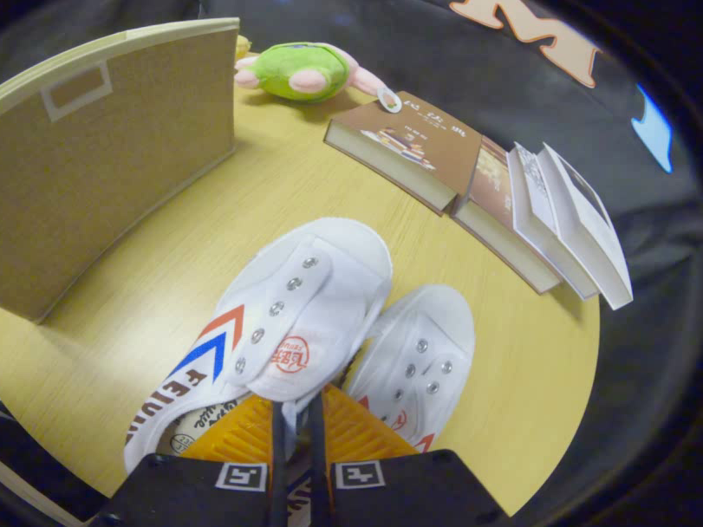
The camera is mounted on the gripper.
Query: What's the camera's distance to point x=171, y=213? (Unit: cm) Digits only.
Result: 20.8
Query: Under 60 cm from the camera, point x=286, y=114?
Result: yes
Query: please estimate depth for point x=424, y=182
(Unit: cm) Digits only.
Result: 28.6
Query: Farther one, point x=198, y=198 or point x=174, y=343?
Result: point x=198, y=198
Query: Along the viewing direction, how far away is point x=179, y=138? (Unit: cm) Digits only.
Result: 17.3
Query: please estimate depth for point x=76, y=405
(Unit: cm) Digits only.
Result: 10.3
